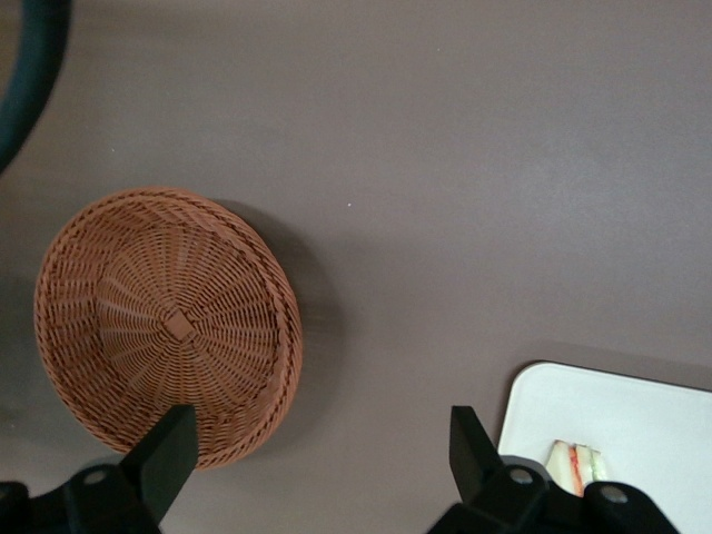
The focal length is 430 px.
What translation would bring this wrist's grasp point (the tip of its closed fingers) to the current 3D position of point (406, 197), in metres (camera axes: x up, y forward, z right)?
(0.126, 0.260, 0.059)

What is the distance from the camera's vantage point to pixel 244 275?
0.445 metres

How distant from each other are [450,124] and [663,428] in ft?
1.178

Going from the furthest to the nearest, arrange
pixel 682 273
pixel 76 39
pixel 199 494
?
pixel 199 494, pixel 76 39, pixel 682 273

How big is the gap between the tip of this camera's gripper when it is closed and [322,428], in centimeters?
33.6

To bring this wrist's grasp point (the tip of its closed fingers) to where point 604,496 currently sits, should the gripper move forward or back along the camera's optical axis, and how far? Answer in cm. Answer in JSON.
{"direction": "back", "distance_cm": 6.9}

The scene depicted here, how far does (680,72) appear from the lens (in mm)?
370

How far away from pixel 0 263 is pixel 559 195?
626 millimetres

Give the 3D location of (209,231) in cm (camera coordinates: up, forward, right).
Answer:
(4.2, 44.7, -15.5)

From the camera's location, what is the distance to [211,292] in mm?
453

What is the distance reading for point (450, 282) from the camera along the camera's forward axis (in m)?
0.429

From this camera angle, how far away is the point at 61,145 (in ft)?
1.557

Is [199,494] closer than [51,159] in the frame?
No

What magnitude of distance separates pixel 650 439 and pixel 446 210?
300 millimetres

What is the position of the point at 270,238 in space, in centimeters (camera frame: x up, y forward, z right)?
(3.6, 45.1, -9.2)

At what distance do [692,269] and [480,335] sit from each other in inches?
7.83

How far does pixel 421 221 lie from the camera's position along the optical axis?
0.424 meters

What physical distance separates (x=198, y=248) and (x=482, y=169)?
0.296m

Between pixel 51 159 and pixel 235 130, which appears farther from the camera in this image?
pixel 51 159

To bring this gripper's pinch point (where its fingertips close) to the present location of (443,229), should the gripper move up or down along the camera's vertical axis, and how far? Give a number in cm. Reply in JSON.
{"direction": "up", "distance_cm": 9.5}

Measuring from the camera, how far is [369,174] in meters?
0.425

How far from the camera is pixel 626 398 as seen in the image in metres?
0.416

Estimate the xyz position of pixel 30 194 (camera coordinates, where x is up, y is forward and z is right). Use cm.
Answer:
(9.0, 49.0, -37.5)

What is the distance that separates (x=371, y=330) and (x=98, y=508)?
1.200 ft

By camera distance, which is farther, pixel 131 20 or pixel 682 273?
pixel 131 20

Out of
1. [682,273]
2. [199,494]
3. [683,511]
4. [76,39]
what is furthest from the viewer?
[199,494]

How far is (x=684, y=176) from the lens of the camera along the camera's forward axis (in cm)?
38.1
